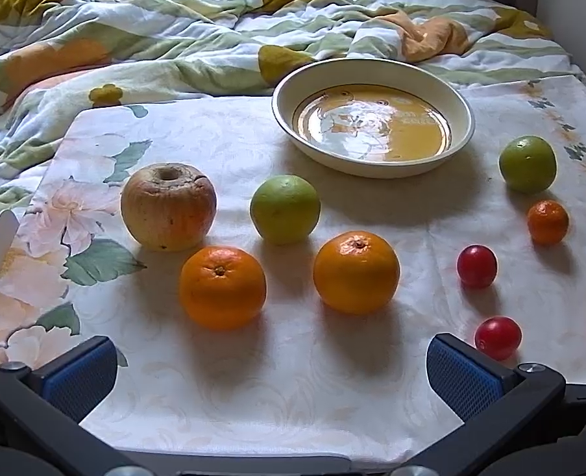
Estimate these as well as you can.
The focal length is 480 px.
For the spot at column 446, row 137 and the pale floral cloth at column 246, row 380, which is farther from the camera? Answer in JSON. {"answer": "spot at column 446, row 137"}
How much distance separates the camera from the spot at column 331, row 25? In mm, please. Answer in JSON. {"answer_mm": 1063}
depth of the spot at column 501, row 198
In mm, please. Answer in JSON. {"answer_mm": 405}
Let me know the depth of the spot at column 428, row 0. In mm, please. Answer in JSON. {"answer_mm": 1218}
Which of the spot at column 195, row 326 and the spot at column 144, row 33 is at the greater distance from the camera? Answer in JSON. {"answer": "spot at column 144, row 33"}
Find the distance between the spot at column 144, row 33 and the pale floral cloth at column 246, row 380. In mm, please. Answer in JSON. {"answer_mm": 905}
The spot at column 479, row 278: less than 250 mm from camera? Answer in JSON. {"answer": false}
